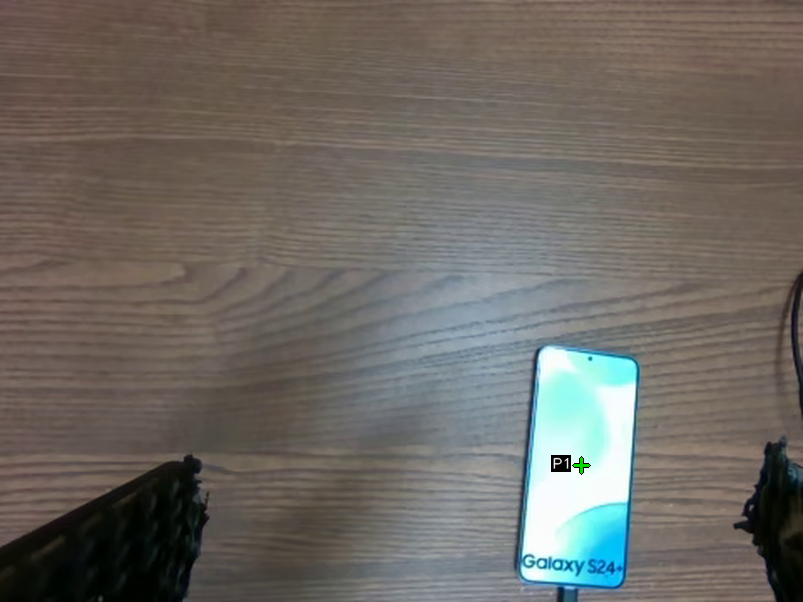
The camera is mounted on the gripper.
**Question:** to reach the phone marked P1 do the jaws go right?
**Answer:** yes

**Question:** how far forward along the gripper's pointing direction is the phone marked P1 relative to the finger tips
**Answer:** 8.5 inches

